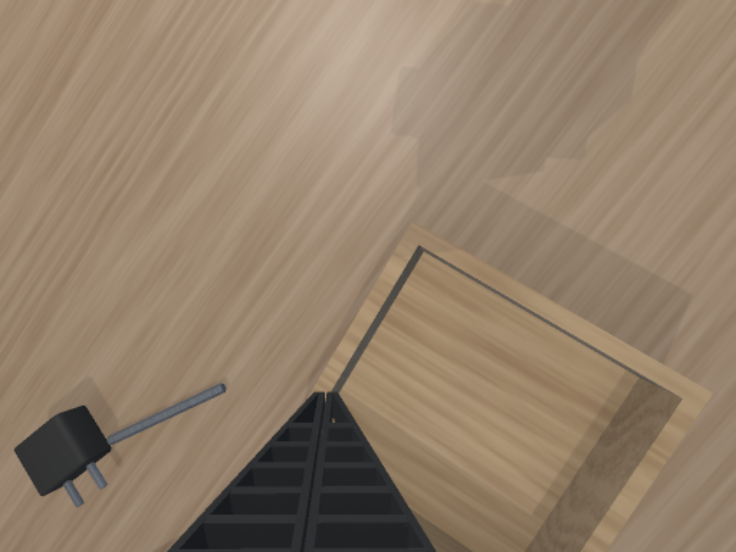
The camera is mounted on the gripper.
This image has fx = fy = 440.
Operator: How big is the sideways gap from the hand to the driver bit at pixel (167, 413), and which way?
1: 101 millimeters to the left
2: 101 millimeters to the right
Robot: 1
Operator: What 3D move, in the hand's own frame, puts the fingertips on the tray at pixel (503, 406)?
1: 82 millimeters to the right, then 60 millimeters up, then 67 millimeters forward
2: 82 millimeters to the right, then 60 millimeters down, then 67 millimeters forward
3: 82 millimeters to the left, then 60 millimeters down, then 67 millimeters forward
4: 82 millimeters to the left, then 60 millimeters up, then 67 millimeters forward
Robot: 2
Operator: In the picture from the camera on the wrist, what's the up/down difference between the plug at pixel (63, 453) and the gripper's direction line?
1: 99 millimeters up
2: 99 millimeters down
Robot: 2
